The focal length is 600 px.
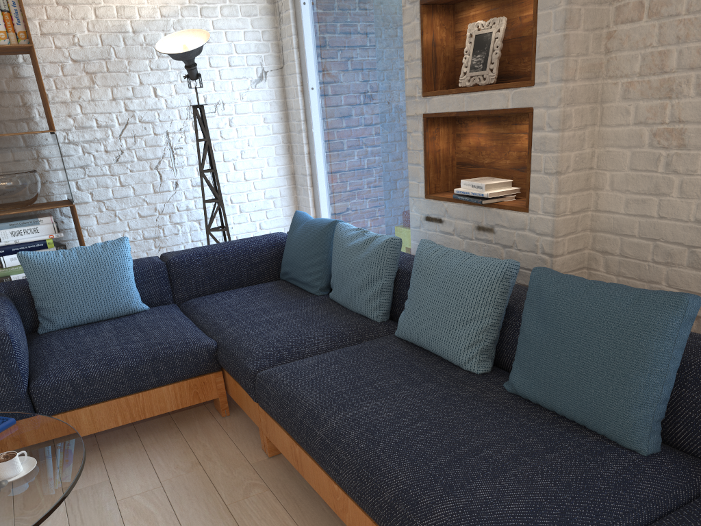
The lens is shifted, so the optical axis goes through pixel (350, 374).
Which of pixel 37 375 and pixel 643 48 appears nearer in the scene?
pixel 643 48

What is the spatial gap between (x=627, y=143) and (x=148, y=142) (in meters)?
3.08

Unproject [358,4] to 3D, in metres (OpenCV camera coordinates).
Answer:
(0.04, -2.09, 3.38)

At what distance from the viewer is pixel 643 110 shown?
1.96 metres

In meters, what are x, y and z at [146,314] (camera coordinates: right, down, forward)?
(-1.06, -0.31, 3.11)

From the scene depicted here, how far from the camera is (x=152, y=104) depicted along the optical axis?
12.8ft

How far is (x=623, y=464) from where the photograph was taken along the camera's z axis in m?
1.53

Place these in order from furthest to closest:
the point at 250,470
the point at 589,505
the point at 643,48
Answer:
the point at 250,470 > the point at 643,48 > the point at 589,505

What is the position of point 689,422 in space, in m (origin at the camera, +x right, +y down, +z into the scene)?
(0.90, 0.13, 1.58)

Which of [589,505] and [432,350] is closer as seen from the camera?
[589,505]

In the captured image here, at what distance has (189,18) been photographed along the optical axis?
3.85 m

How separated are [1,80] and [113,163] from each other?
0.72 metres

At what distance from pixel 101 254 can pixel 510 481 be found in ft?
7.87

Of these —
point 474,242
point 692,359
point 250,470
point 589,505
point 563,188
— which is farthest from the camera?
point 474,242

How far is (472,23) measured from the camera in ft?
7.98

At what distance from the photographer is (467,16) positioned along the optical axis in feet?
8.33

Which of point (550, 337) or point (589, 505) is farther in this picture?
point (550, 337)

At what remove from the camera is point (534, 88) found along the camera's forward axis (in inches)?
83.1

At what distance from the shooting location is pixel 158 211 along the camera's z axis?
4.13m

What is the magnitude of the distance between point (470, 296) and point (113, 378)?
5.04 feet

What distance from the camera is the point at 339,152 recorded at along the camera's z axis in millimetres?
4012

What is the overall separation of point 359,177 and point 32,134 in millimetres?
2016

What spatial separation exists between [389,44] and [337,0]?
2.06 ft
